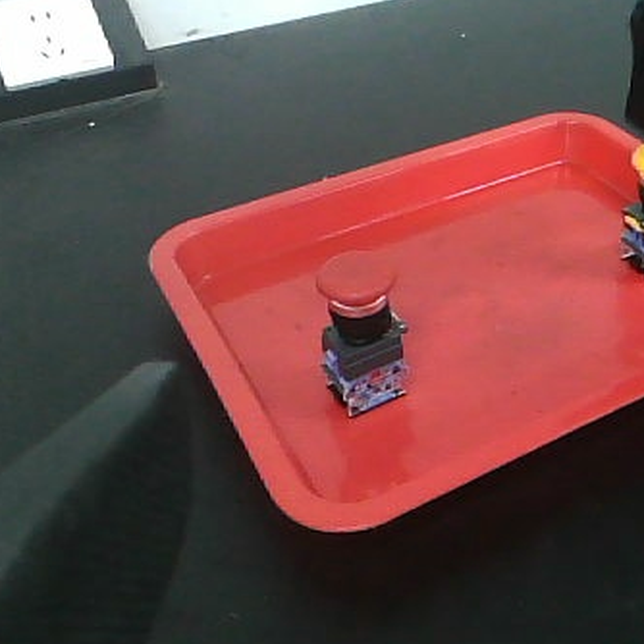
Which direction, left or right, aligns the end effector with the tray @ (538, 332)?
Answer: right
Along the line the hand is pointing, how far ahead of the fingertips does the tray @ (538, 332) lie (centimeters)? No need to be exact. Don't use digits.
Answer: thirty-six centimetres
